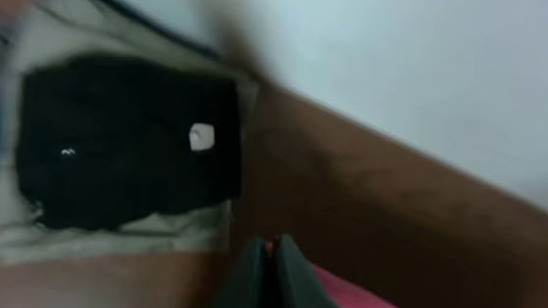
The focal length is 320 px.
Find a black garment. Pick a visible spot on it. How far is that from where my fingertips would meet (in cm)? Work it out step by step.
Where the fingertips would meet: pixel (266, 249), depth ≈ 9.5 cm
Black garment: pixel (110, 166), depth ≈ 32.8 cm
Forward = object depth - fingertip depth = 32.8 - 9.5 = 23.3 cm
Right of the fingertips ≈ -16.2 cm
Down from the fingertips ≈ -0.2 cm
Straight-line distance = sqrt(forward^2 + right^2 + down^2) = sqrt(23.3^2 + (-16.2)^2 + (-0.2)^2) = 28.4 cm
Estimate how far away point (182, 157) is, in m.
0.361
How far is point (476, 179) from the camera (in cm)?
70.1
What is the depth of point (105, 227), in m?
0.343
